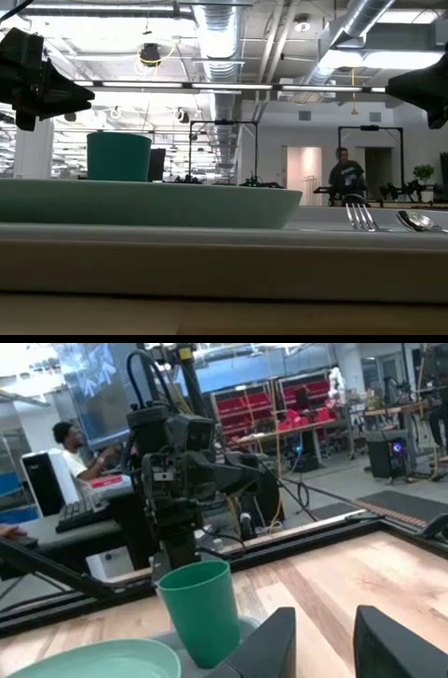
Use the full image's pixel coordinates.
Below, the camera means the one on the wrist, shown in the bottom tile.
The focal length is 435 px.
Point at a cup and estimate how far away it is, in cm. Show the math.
Location: (197, 610)
Endpoints: (175, 626), (234, 601)
Span in the image = √((234 − 175)² + (626 − 601)²) = 64 px
Real span ≈ 6.9 cm
Depth = focal length × real span / span in the image = 435 × 6.9 / 64 = 46.9 cm
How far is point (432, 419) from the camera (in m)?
5.599
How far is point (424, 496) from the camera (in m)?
4.907
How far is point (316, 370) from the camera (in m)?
5.634
